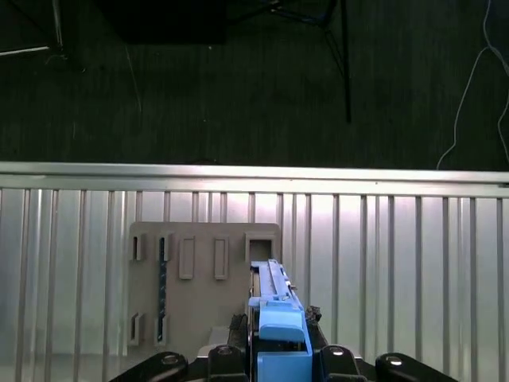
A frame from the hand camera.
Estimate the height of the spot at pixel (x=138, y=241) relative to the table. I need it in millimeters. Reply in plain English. It's 29 mm up.
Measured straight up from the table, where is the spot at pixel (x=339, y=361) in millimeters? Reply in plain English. Its height is 333 mm.
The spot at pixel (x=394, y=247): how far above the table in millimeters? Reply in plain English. It's 0 mm up.
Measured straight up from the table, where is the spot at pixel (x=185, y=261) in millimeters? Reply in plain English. Its height is 16 mm.
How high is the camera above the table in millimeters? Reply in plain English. It's 439 mm up.
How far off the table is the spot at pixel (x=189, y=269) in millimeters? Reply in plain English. It's 17 mm up.
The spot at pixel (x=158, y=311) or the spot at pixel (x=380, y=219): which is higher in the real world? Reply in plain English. It's the spot at pixel (x=158, y=311).
